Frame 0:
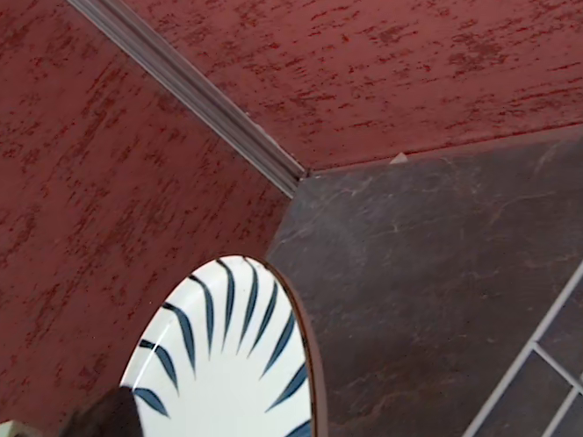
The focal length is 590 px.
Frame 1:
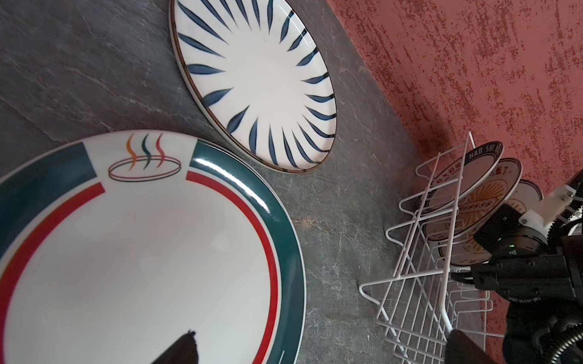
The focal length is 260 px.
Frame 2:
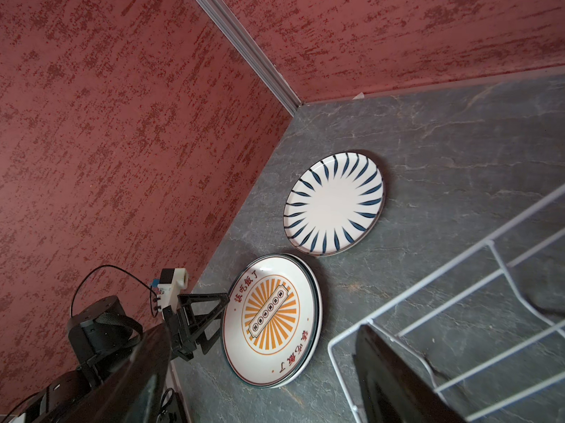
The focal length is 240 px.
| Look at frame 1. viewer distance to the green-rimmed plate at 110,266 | 155 mm |
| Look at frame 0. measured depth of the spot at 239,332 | 359 mm |
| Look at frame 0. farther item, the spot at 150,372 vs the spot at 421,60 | The spot at 421,60 |
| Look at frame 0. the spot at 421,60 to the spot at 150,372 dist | 384 mm |
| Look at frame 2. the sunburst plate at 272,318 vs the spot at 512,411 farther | The sunburst plate at 272,318 |
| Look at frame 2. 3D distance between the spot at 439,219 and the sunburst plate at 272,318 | 289 mm |
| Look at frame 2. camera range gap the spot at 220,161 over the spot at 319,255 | 241 mm |
